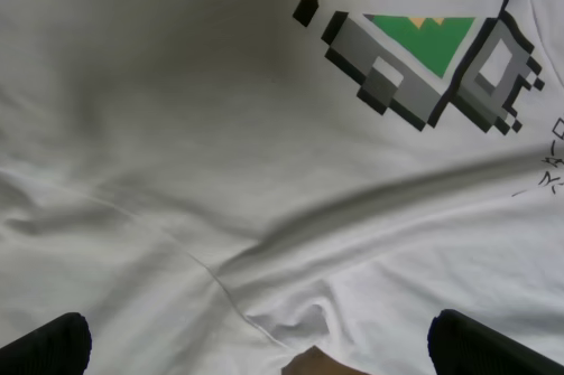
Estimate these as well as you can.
[request] Along the approach direction, how far must the gripper still advance to reach the creased T-shirt at (256, 177)?
[A] 32 inches
[B] 8 inches
[C] 16 inches
[D] 4 inches
[reply] [D]
